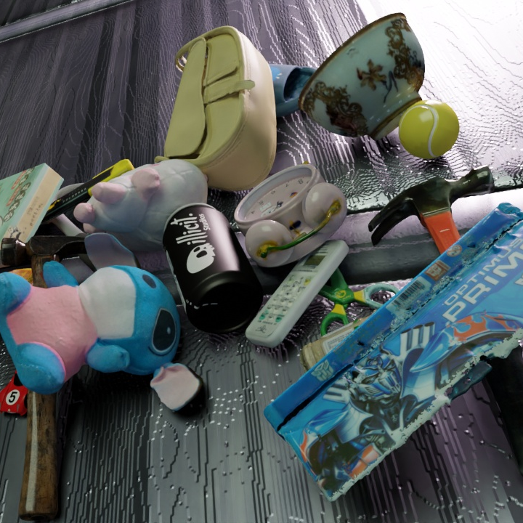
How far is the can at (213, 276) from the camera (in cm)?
71.0
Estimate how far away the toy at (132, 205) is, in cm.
77.8
